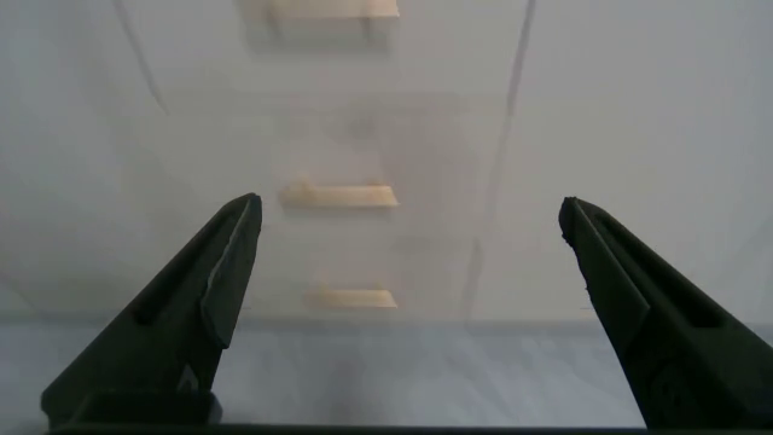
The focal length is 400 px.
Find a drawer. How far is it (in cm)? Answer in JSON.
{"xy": [215, 67], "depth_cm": 42.9}
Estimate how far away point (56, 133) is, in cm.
48.6
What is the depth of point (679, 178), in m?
0.538
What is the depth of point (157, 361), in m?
0.071
